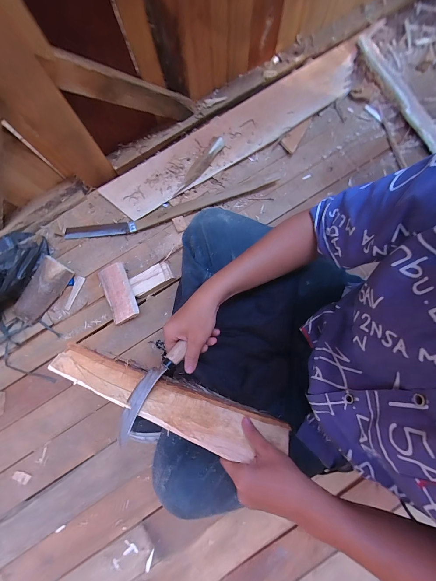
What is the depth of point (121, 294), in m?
0.64
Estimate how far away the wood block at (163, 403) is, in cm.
37.6
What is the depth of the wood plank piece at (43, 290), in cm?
66.0
